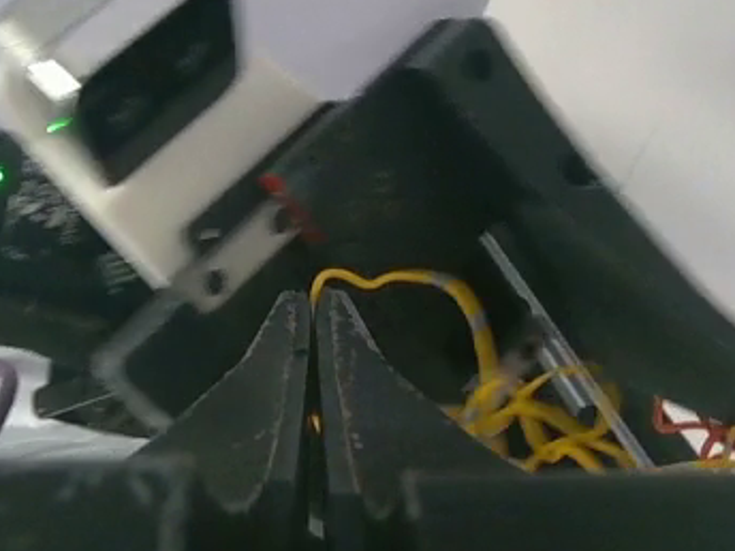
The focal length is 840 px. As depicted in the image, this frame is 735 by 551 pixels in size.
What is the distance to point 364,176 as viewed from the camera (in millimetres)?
190

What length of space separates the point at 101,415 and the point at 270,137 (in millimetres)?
157

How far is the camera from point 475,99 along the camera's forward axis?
18.5cm

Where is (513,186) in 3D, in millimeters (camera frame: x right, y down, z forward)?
(33, -20, 188)

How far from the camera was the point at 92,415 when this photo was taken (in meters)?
0.31

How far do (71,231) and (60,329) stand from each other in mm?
31

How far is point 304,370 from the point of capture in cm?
10.5

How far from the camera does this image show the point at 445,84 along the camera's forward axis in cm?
18.3

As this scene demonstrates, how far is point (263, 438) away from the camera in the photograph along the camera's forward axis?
83mm

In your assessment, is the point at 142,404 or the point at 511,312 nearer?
the point at 142,404

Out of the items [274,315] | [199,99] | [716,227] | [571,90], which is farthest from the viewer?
[571,90]

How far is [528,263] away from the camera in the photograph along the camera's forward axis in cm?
20.5

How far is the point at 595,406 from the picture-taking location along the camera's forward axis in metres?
0.21

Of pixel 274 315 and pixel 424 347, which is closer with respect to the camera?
pixel 274 315

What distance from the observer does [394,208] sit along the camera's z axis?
7.68 inches

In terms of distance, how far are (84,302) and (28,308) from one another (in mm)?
15

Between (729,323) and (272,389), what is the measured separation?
0.377ft

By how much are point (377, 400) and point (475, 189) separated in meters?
0.12

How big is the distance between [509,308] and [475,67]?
0.205ft

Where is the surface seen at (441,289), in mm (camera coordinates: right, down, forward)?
(18, 3, 205)

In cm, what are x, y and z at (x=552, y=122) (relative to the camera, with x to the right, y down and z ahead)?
(4.2, -3.5, 19.0)

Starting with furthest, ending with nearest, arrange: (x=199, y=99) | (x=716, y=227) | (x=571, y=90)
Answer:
(x=571, y=90) > (x=716, y=227) > (x=199, y=99)
